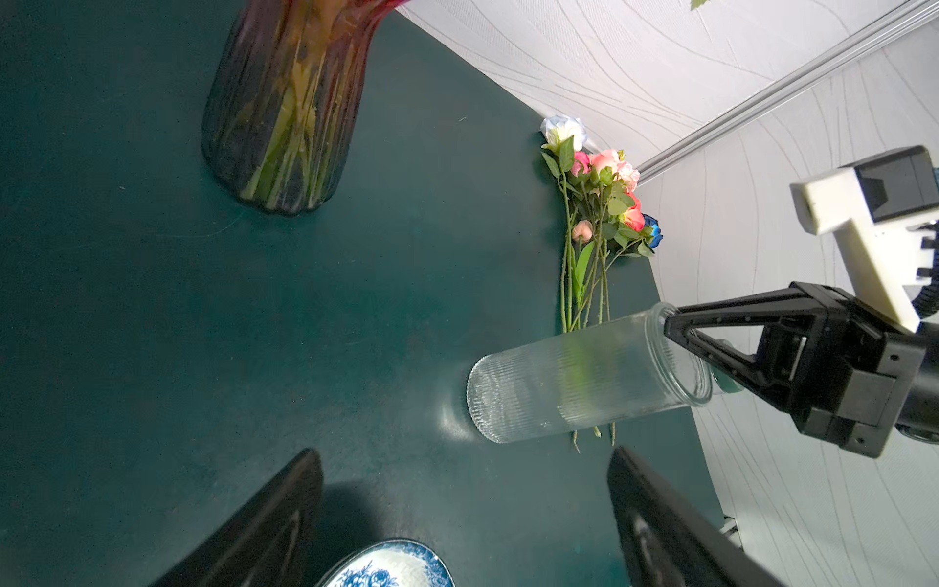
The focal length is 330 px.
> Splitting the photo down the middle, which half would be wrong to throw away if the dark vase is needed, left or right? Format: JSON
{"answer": "left"}
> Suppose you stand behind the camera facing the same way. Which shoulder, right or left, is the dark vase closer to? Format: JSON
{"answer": "left"}
